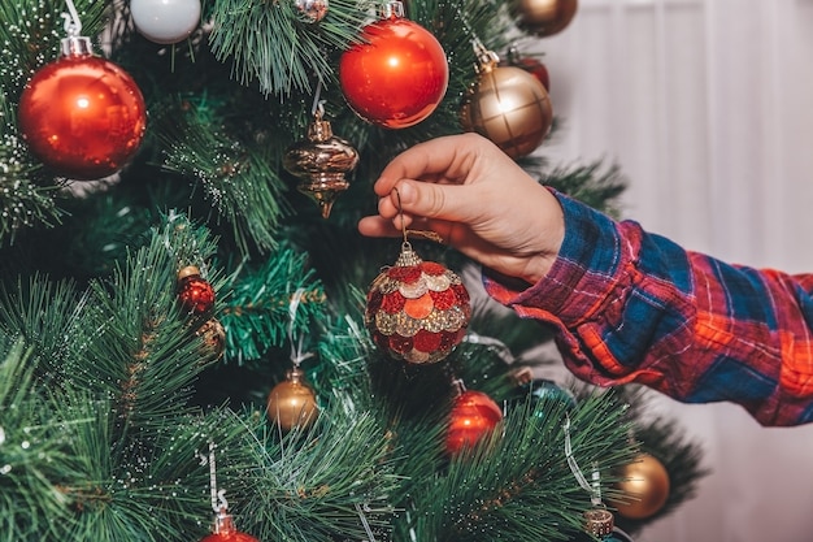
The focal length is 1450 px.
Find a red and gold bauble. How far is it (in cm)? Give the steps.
Position in the image: (82, 113)
Endpoints: (62, 40), (101, 177)
Span in pixels = sqrt((101 - 62)^2 + (177 - 40)^2) = 142 px
Physical span ≈ 7.8 cm
Depth = focal length * physical span / span in pixels = 1450 * 7.8 / 142 = 79.6 cm
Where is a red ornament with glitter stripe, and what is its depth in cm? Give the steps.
Position in the image: (417, 309)
Endpoints: (401, 247), (431, 361)
Span in pixels = sqrt((431 - 401)^2 + (361 - 247)^2) = 118 px
Physical span ≈ 7.6 cm
Depth = focal length * physical span / span in pixels = 1450 * 7.6 / 118 = 93.4 cm
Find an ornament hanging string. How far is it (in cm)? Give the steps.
Position in the image: (579, 473)
Endpoints: (565, 417), (600, 506)
Span in pixels = sqrt((600 - 565)^2 + (506 - 417)^2) = 96 px
Physical span ≈ 6.1 cm
Depth = focal length * physical span / span in pixels = 1450 * 6.1 / 96 = 92.1 cm
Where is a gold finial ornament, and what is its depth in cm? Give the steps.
Position in the image: (321, 164)
Endpoints: (317, 112), (325, 217)
Span in pixels = sqrt((325 - 317)^2 + (217 - 112)^2) = 105 px
Physical span ≈ 6.8 cm
Depth = focal length * physical span / span in pixels = 1450 * 6.8 / 105 = 93.9 cm
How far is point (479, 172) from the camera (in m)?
1.016
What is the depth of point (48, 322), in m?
0.886
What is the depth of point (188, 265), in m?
0.899
